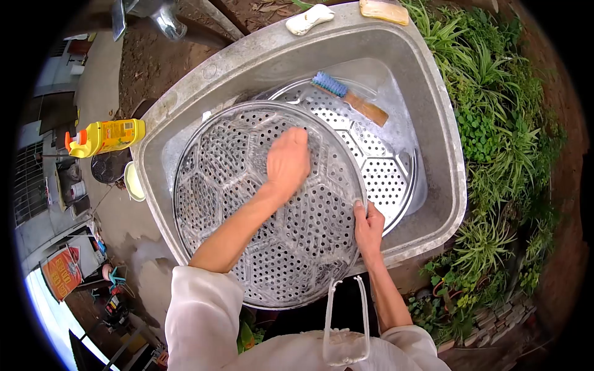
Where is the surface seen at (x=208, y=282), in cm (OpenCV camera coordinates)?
(-13.0, 11.6, 21.5)

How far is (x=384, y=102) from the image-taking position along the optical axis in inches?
16.03

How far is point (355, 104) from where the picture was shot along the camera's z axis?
415 mm

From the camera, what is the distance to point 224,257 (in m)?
0.261

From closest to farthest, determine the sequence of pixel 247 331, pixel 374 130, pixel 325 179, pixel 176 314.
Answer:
pixel 176 314 → pixel 325 179 → pixel 374 130 → pixel 247 331

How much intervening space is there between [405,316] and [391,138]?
409mm

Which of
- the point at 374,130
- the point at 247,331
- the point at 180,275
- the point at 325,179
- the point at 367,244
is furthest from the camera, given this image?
the point at 247,331

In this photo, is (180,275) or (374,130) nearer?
(180,275)

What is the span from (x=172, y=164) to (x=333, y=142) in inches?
18.39

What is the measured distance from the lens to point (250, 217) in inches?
12.05

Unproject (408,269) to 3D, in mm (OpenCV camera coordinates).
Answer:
(780, 545, 1212)

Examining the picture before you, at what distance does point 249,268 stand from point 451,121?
0.568 metres

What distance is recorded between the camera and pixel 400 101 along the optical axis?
0.397 m

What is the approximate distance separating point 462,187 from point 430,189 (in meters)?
0.122

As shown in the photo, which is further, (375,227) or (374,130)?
(374,130)

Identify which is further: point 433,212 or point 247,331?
point 247,331

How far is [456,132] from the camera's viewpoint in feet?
0.904

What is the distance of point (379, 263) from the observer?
1.111ft

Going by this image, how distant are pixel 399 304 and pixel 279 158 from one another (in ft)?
1.213

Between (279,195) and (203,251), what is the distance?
16.5 centimetres

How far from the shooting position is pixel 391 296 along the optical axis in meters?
0.313

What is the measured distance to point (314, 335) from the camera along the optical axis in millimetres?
266

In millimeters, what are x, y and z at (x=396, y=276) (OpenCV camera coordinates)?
(700, 609, 1250)
